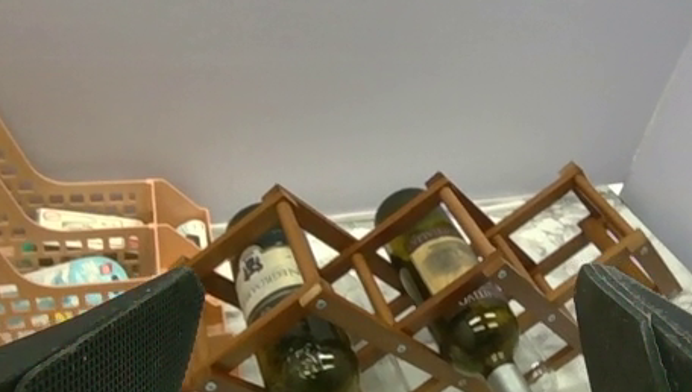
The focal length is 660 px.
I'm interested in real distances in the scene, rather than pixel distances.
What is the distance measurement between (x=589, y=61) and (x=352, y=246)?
19.69 inches

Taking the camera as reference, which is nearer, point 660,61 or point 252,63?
point 252,63

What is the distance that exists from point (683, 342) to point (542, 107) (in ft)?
2.901

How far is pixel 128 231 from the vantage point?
719 millimetres

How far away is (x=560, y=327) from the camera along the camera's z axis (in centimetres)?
61.2

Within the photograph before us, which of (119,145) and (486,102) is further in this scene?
(486,102)

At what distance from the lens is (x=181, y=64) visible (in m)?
0.725

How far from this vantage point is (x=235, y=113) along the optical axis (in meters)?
0.782

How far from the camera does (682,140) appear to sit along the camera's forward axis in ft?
3.187

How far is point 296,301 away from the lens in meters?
0.480

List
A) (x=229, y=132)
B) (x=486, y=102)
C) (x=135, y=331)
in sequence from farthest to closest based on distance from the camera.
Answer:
1. (x=486, y=102)
2. (x=229, y=132)
3. (x=135, y=331)

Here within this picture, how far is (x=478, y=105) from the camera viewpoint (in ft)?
2.921

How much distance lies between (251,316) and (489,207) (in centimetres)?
54.1

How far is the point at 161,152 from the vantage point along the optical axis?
787 millimetres

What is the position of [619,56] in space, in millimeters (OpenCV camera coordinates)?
(398, -202, 915)

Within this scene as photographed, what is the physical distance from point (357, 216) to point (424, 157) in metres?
0.125

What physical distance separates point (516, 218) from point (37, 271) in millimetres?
498

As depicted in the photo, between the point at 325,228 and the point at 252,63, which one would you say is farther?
the point at 252,63

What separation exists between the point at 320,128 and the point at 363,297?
0.864ft

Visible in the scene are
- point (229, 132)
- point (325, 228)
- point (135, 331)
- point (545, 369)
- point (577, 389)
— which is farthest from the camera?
point (229, 132)

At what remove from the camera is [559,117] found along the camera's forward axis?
37.51 inches

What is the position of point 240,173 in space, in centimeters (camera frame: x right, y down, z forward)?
(-12.8, -2.7, 83.9)

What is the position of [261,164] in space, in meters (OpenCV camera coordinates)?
(-0.103, -0.039, 0.841)
